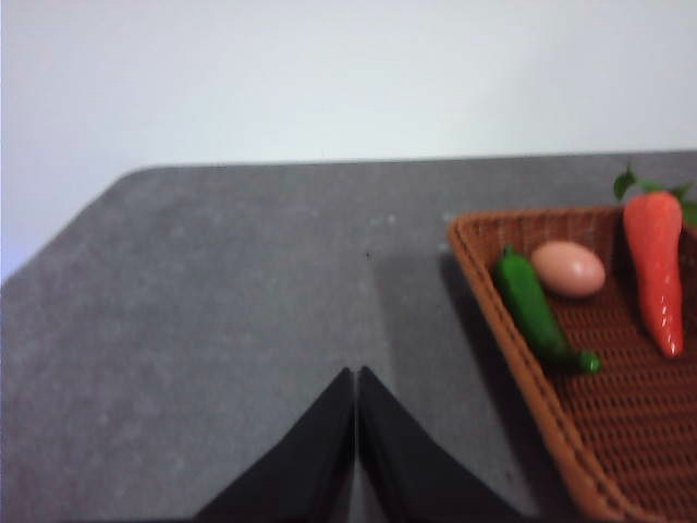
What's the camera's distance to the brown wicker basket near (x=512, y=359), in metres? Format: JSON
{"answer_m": 0.276}

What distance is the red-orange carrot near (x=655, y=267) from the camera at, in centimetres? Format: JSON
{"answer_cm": 36.8}

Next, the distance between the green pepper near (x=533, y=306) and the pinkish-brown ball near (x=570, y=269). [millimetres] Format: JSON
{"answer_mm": 56}

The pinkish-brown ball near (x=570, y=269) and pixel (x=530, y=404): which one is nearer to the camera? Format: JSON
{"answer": "pixel (x=530, y=404)"}

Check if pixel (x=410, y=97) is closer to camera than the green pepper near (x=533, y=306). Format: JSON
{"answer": false}

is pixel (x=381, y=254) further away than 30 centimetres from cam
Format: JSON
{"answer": true}

